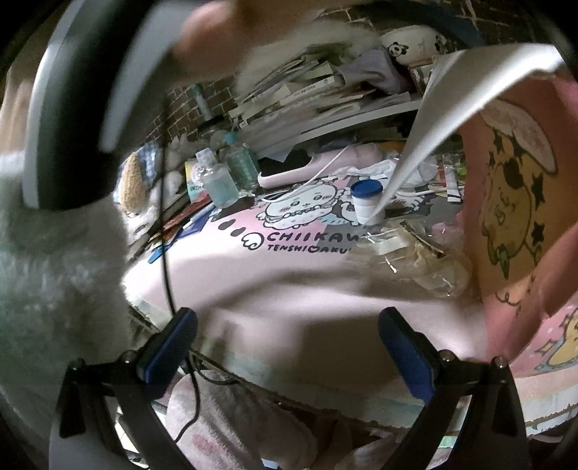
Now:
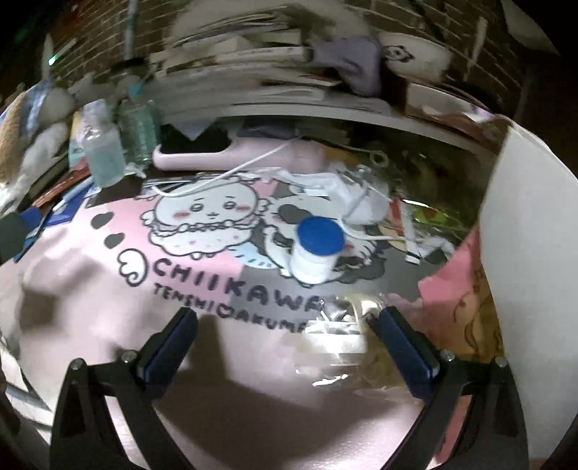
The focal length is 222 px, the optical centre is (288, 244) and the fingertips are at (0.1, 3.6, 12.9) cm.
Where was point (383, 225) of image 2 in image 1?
[431, 184]
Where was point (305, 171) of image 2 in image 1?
[368, 164]
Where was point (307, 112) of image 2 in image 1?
[355, 121]
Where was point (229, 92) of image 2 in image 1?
[298, 124]
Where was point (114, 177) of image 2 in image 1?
[231, 199]
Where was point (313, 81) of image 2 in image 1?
[351, 98]
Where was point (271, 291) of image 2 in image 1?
[344, 234]
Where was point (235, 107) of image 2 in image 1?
[306, 134]
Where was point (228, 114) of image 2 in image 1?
[302, 139]
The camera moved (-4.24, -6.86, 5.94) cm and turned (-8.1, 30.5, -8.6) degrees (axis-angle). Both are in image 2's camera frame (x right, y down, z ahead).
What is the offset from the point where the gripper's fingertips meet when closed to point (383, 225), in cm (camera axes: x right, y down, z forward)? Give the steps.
Same point in image 1: (431, 184)
Lens distortion: too large to triangulate
Depth: about 19.7 cm
Right of the camera: about 9.0 cm
Down from the camera: about -1.9 cm
From the fingertips = (right, down, depth) - fingertips = (9.0, -1.9, 19.7) - (0.1, 3.6, 12.9) = (8.9, -5.5, 6.8) cm
Between the fingers? no
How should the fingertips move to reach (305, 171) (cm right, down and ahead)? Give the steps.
Same point in image 1: (368, 164)
Lens distortion: too large to triangulate
Depth: about 23.0 cm
Right of the camera: about 1.8 cm
Down from the camera: about -8.0 cm
From the fingertips = (right, down, depth) - fingertips = (1.8, -8.0, 23.0) - (0.1, 3.6, 12.9) = (1.7, -11.6, 10.1) cm
Between the fingers? no
